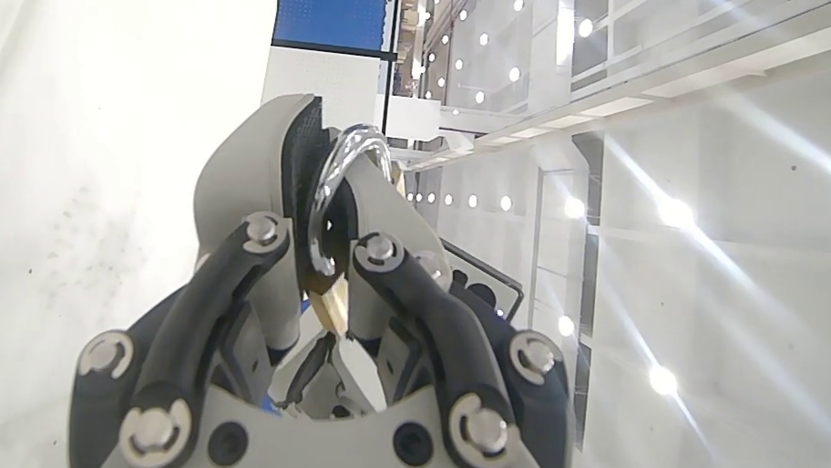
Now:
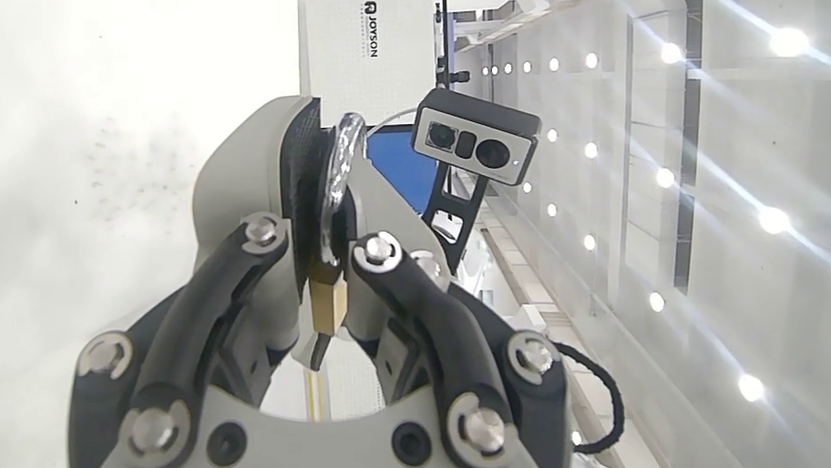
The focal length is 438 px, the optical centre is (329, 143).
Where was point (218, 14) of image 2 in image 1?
[197, 104]
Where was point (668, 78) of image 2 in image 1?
[571, 230]
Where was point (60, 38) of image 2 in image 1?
[64, 103]
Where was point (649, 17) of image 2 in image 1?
[557, 172]
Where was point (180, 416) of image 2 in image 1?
on the gripper
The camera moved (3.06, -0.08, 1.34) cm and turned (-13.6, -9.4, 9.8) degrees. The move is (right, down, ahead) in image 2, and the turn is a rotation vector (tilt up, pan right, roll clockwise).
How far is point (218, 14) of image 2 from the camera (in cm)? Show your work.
Same point in image 1: (197, 104)
Lens distortion: small
Corrected for the turn = (197, 104) rotated by (13.6, 9.4, -9.8) degrees = (255, 16)
Disparity in x = 255 - 218 = 37 px
Pixels from centre = 255 - 329 = -74 px
Depth = (focal length * move right - pixels from centre * move ahead) / disparity = (438 * 3.06 - (-74) * 1.34) / 37 = (1340.28 - (-99.16)) / 37 = 1439.44 / 37 = 38.9 cm
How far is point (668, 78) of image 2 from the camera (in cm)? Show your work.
Same point in image 1: (571, 230)
Lens distortion: too large to triangulate
Depth by eye ~ 493.6 cm
